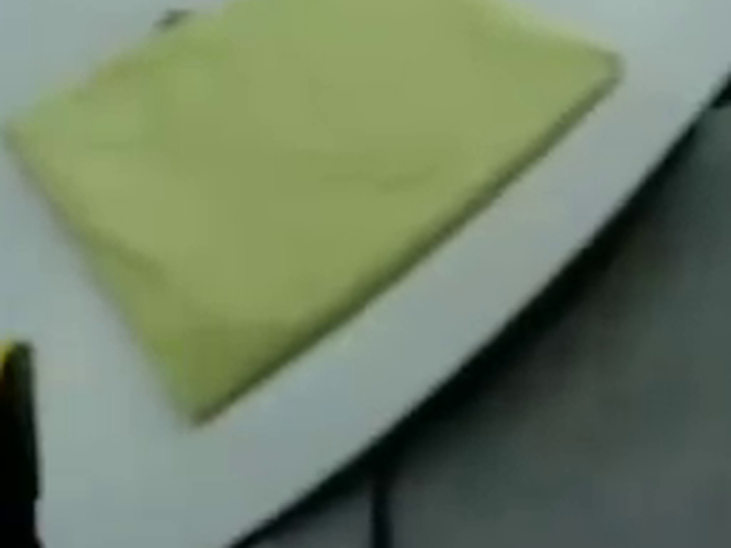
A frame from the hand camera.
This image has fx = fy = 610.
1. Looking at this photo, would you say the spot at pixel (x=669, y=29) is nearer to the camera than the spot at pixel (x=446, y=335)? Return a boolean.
false
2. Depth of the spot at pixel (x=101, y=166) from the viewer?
In camera coordinates, the spot at pixel (x=101, y=166) has a depth of 30.8 cm.
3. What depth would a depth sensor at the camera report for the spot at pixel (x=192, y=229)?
Looking through the camera, the spot at pixel (x=192, y=229) is about 30.3 cm away.
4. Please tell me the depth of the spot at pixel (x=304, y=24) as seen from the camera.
Relative to the camera, the spot at pixel (x=304, y=24) sits at a depth of 38.6 cm.
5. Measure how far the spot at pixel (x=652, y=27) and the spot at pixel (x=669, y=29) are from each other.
The direct distance between the spot at pixel (x=652, y=27) and the spot at pixel (x=669, y=29) works out to 1.8 cm.
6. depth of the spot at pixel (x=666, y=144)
The depth of the spot at pixel (x=666, y=144) is 38.2 cm.
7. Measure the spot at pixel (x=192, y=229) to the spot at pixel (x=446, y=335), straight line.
The vector from the spot at pixel (x=192, y=229) to the spot at pixel (x=446, y=335) has a length of 13.7 cm.
